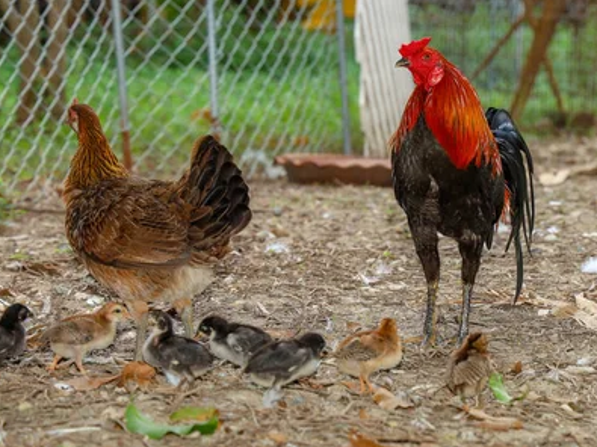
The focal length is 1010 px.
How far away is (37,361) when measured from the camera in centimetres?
418

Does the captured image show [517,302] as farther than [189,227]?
Yes

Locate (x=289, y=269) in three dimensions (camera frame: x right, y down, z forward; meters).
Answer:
(-0.05, 0.25, 5.47)

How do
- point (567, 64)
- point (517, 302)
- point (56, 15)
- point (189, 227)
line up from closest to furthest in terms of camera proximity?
point (189, 227)
point (517, 302)
point (56, 15)
point (567, 64)

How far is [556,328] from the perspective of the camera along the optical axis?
451cm

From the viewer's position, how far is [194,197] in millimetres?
4134

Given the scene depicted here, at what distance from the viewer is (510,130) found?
4.63 m

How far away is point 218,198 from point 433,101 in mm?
952

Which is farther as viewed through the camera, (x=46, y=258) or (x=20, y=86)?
(x=20, y=86)

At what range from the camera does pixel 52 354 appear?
14.1 ft

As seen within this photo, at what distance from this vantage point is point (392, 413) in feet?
11.9

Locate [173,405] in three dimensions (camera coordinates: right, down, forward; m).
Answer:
(-0.45, 0.65, 3.64)

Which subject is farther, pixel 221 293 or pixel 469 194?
pixel 221 293

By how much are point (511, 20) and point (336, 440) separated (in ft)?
25.5

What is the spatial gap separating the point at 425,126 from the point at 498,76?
6322 mm

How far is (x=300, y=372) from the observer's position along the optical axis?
12.3 feet

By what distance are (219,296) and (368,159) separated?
121 inches

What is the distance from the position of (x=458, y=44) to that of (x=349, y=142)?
162cm

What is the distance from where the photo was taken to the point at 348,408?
12.0ft

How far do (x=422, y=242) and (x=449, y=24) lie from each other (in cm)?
536

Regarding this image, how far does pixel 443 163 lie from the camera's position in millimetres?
4032

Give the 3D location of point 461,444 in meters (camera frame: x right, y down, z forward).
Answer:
(0.54, 0.73, 3.33)

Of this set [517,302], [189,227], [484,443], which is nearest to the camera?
[484,443]
